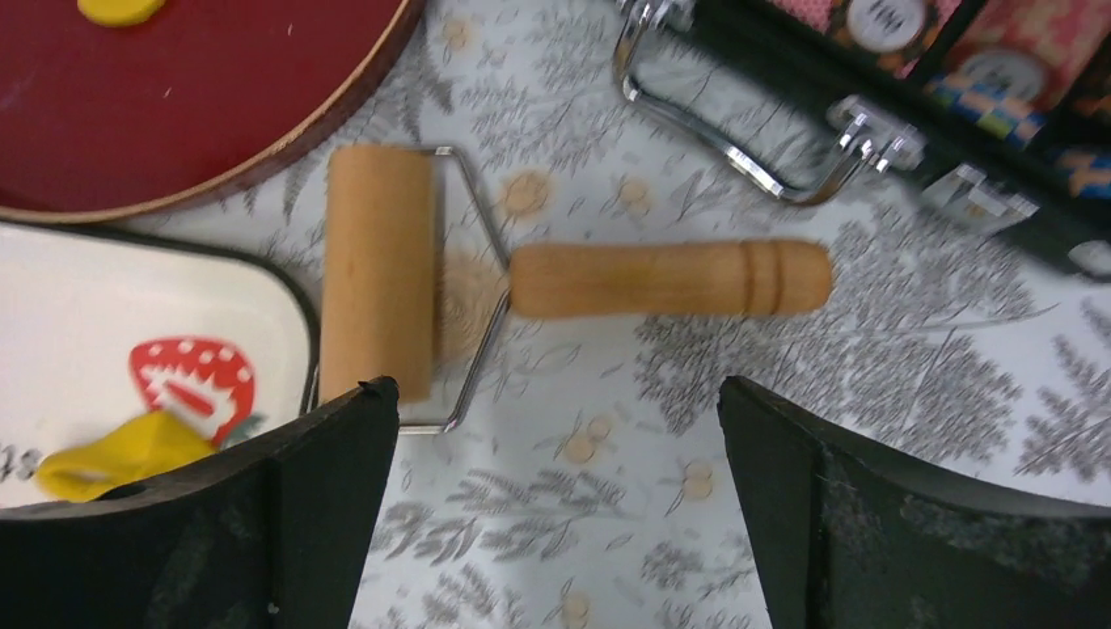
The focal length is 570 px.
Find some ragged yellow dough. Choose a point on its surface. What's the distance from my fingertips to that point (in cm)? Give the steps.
Where the fingertips would meet: at (557, 391), depth ≈ 14.9 cm
Ragged yellow dough: at (152, 444), depth ≈ 22.7 cm
Ahead = object depth − fingertip depth = 22.7 − 14.9 = 7.8 cm
Right of the fingertips ≈ -16.4 cm
Down from the fingertips ≈ 3.2 cm
Straight-line distance = √(ahead² + right² + down²) = √(7.8² + (-16.4)² + 3.2²) = 18.4 cm
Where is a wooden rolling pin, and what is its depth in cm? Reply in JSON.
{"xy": [761, 275], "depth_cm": 19.8}
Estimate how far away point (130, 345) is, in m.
0.240
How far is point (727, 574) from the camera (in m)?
0.213
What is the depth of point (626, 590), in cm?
21.6
